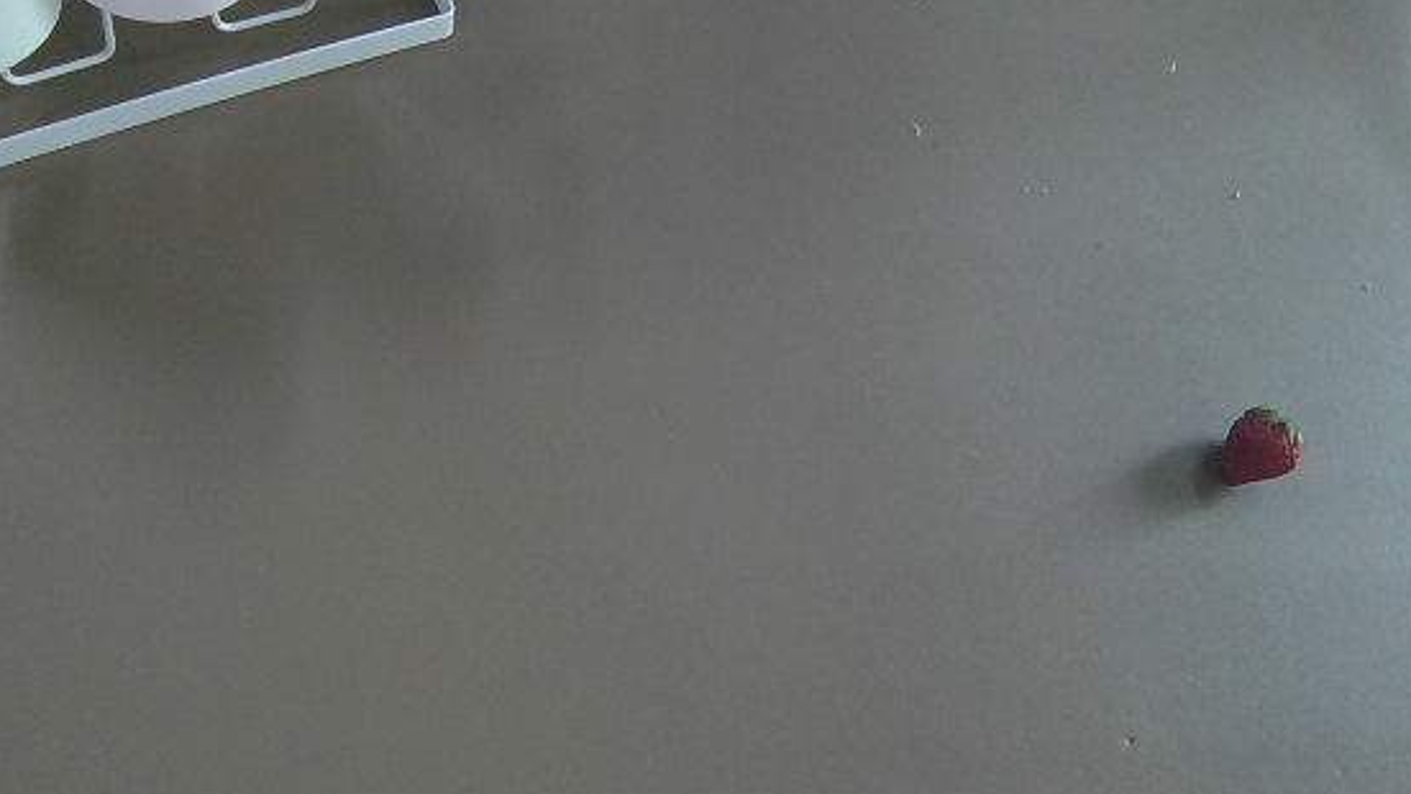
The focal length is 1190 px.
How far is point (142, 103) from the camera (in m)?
0.492
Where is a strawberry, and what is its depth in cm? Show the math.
Position in the image: (1266, 446)
Edge pixels: (1262, 408), (1262, 477)
Size in the image = 477 - 408 = 69 px
True size: about 3.1 cm
Depth = focal length * true size / size in the image = 1190 * 3.1 / 69 = 53.5 cm
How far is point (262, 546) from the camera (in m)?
0.451
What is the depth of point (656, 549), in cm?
48.4
